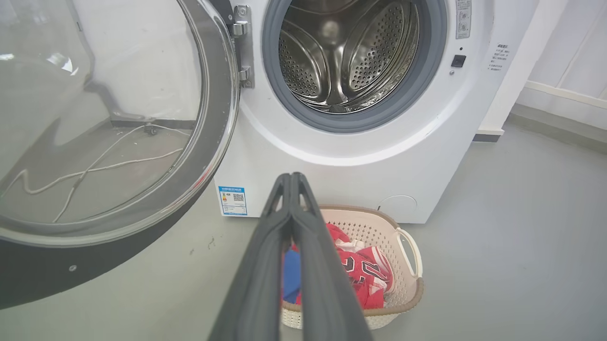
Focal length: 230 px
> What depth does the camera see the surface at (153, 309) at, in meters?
0.497 m.
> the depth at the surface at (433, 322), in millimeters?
499 mm.
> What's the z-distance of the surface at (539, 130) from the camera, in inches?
52.9 in.
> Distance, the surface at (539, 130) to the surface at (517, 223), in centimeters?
104.3 cm.
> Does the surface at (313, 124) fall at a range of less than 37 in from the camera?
Yep.
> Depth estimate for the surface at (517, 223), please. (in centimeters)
73.8 cm.
